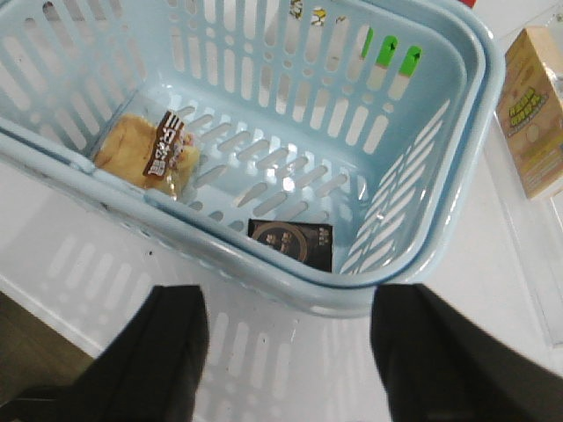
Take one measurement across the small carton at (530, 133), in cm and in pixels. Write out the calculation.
True size ≈ 16.7 cm
Opposite edges: (530, 27), (530, 197)
Size in the image = 197 − 27 = 170 px
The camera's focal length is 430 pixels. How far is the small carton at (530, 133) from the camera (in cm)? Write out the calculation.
Depth = focal length × true size / size in the image = 430 × 16.7 / 170 = 42.2 cm
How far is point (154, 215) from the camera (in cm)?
20.7
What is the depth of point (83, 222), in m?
0.399
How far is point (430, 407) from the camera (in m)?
0.073
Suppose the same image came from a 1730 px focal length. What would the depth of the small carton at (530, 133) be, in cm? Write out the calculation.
Depth = focal length × true size / size in the image = 1730 × 16.7 / 170 = 169.9 cm
